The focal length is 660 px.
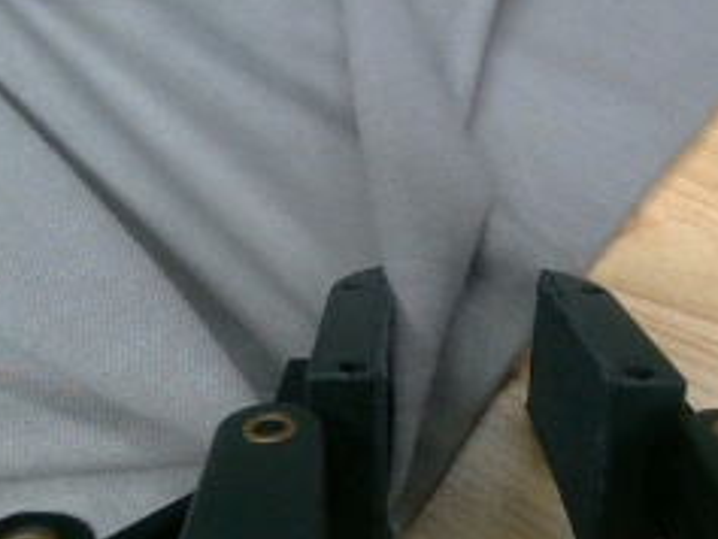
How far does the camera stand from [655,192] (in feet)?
0.401

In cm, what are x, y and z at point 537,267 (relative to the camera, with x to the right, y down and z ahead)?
(2.8, 0.0, 10.1)

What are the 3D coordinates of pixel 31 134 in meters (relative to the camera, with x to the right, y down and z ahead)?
(-0.061, -0.025, 0.129)

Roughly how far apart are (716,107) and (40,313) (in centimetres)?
13.4

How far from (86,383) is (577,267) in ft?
0.246

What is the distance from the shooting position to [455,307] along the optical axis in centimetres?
9.8

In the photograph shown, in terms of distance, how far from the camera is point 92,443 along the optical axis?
9.1 centimetres

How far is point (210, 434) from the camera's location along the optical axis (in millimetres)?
90

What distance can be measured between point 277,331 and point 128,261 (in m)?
0.027

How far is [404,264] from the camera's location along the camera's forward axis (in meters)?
0.098

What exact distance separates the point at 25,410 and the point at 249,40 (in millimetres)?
85

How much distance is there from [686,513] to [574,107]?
0.084 meters

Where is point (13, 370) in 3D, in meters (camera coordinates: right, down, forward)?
(-0.049, 0.015, 0.097)

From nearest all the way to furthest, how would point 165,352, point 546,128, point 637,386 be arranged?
1. point 637,386
2. point 165,352
3. point 546,128

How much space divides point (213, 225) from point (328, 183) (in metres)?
0.021

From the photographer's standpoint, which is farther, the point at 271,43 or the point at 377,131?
the point at 271,43

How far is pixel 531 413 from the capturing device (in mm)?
94

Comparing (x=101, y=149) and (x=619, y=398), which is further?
(x=101, y=149)

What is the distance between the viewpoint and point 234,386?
0.094 m

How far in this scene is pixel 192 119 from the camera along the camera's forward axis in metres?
0.127

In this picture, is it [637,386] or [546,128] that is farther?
[546,128]

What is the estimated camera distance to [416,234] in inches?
3.95

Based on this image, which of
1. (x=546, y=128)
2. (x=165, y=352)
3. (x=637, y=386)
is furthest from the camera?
(x=546, y=128)
